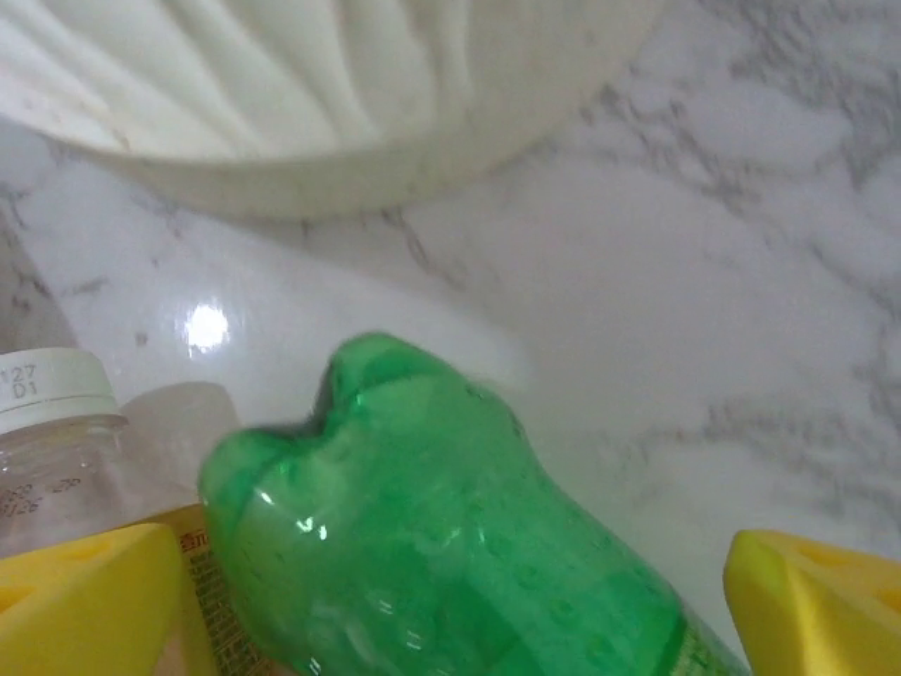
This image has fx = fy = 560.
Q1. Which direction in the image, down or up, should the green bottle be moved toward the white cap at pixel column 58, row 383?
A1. up

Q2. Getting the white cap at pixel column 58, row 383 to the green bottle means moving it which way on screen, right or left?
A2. right

